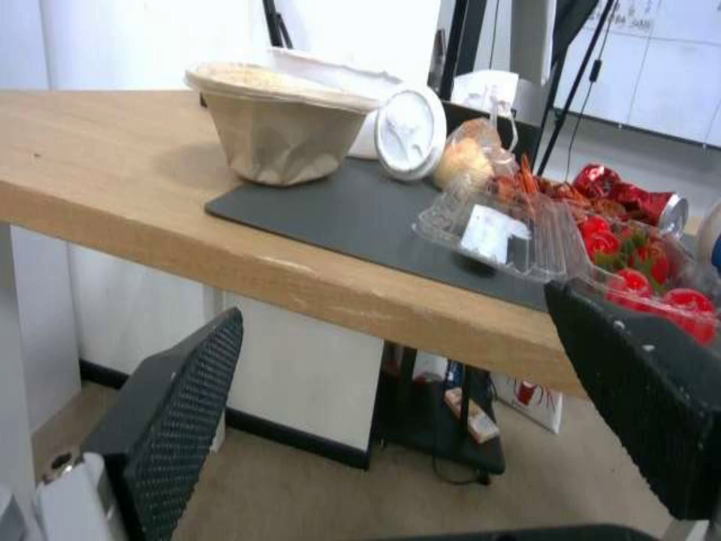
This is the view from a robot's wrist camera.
At what distance from the camera does the surface at (91, 95) appear? around 498 mm
At what distance from the camera does the surface at (161, 370) appear? around 86 mm
Estimate, in the real 3D scene, the distance from the surface at (161, 370) to the surface at (294, 451). around 1050 mm
Need depth of the surface at (596, 505) from the camera. around 1135 mm
